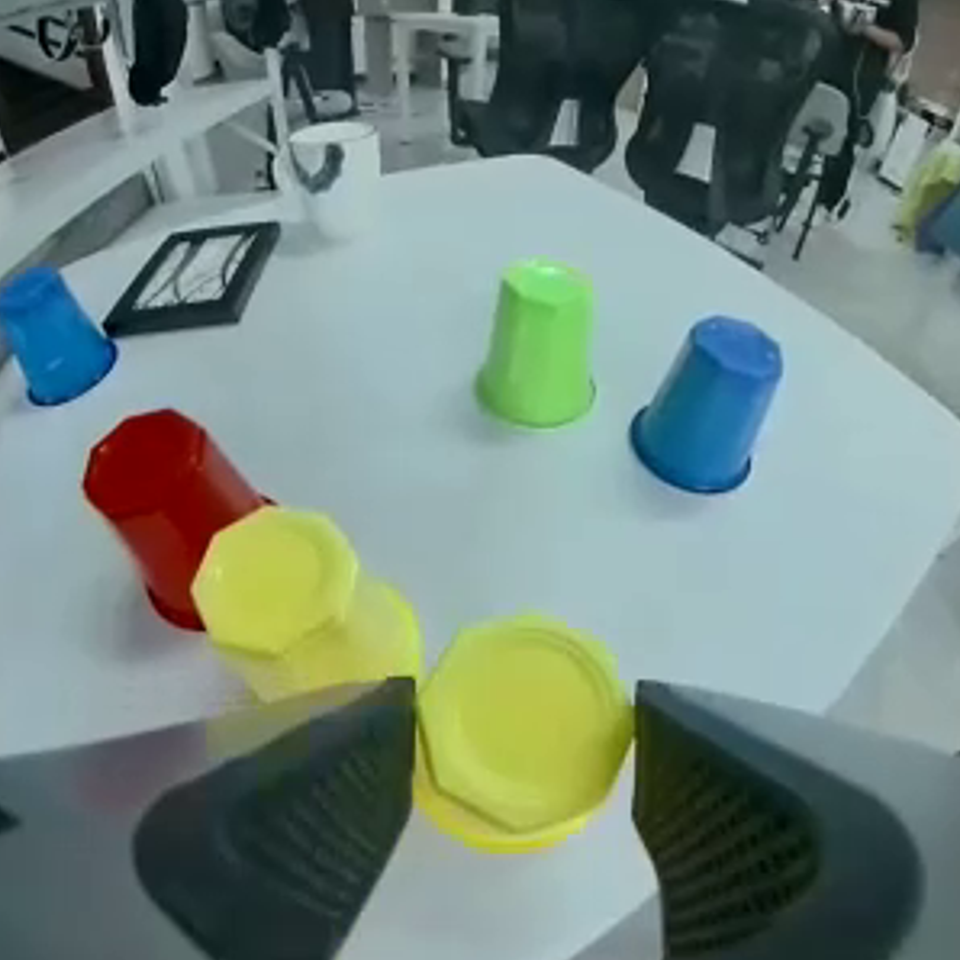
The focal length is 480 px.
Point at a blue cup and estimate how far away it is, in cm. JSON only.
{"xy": [697, 433], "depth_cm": 23.6}
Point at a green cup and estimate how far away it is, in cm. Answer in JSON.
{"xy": [533, 381], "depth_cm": 26.0}
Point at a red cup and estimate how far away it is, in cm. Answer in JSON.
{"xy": [162, 478], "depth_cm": 14.5}
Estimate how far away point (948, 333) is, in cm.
186.9
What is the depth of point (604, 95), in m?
1.334
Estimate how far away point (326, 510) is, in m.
0.231
